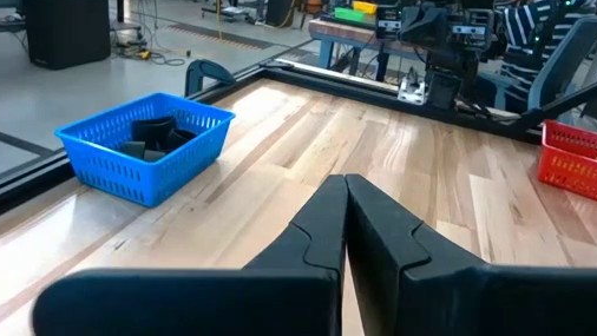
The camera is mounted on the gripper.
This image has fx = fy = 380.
Pushing the blue basket @ (143, 182) to the red basket @ (571, 170) moves it, in depth from the camera, farther
To reach the red basket @ (571, 170), the blue basket @ (143, 182) would have to move horizontally in the image, toward the right.
